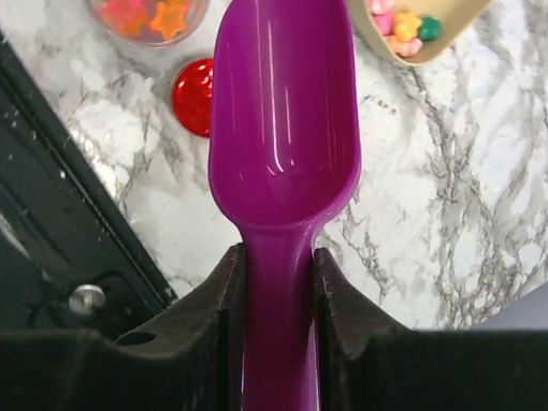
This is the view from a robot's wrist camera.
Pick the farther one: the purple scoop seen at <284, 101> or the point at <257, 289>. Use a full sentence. Comparing how far the purple scoop seen at <284, 101> and the point at <257, 289> are from the camera, the farther is the purple scoop seen at <284, 101>.
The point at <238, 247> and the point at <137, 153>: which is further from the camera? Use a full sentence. Of the point at <238, 247> and the point at <137, 153>, the more distant from the viewpoint is the point at <137, 153>.
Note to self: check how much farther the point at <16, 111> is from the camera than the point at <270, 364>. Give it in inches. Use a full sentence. Compared with the point at <270, 364>, the point at <16, 111> is farther from the lens by 7 inches.
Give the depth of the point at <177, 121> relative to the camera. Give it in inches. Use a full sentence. The point at <177, 121> has a depth from the camera of 14 inches.
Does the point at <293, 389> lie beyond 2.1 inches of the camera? Yes
